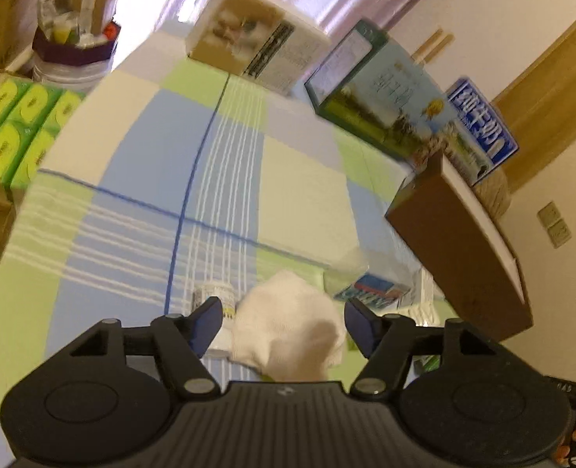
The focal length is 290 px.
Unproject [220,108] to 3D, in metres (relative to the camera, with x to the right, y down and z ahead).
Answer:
(-0.085, -0.158, 0.338)

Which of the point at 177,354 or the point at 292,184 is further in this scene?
the point at 292,184

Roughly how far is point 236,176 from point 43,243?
0.647 feet

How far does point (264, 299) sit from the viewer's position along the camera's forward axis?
0.215 meters

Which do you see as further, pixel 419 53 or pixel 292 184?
pixel 419 53

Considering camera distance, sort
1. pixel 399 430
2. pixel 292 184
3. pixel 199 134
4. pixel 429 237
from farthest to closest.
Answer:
pixel 429 237 > pixel 292 184 > pixel 199 134 > pixel 399 430

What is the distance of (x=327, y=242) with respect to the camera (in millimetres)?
325

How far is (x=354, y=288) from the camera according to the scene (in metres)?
0.269

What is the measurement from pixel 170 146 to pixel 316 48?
11.57 inches

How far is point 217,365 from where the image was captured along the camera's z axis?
17.8cm

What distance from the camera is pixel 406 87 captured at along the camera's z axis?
470mm

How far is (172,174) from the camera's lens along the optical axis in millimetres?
242

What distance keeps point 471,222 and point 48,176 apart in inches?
19.85

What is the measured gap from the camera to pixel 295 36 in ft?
1.200

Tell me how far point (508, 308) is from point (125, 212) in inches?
22.11

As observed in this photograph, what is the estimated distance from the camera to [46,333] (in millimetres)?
118

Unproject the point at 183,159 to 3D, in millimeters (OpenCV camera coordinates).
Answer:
(-99, -70, 259)

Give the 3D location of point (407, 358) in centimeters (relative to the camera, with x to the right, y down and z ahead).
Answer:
(3.4, 3.5, 7.3)

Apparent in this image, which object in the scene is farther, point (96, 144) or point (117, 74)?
point (117, 74)

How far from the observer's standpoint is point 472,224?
0.378 metres

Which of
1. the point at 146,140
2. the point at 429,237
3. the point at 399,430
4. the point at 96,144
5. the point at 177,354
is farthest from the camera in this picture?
the point at 429,237

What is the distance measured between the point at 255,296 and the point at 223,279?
2.8 cm

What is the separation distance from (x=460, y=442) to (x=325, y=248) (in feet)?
0.927
